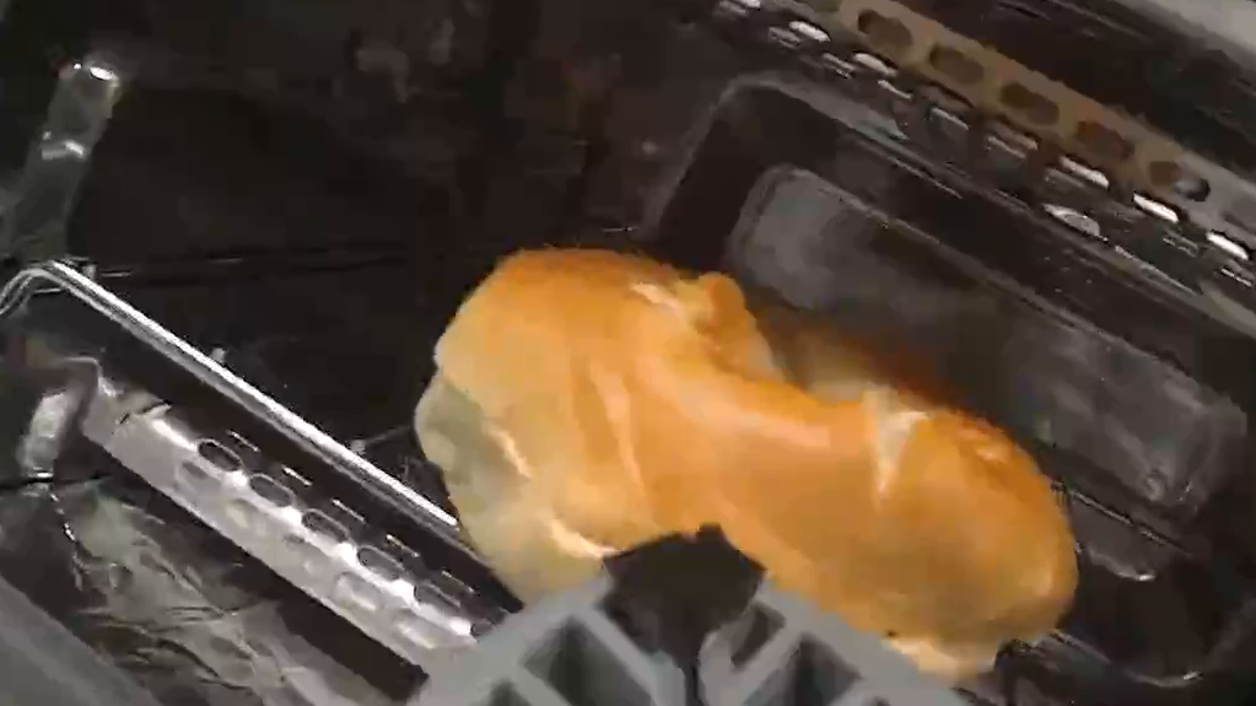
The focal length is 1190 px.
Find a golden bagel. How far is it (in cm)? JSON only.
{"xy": [747, 453], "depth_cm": 13.5}
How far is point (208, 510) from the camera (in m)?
0.239
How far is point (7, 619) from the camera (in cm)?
16.6
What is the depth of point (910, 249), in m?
0.450
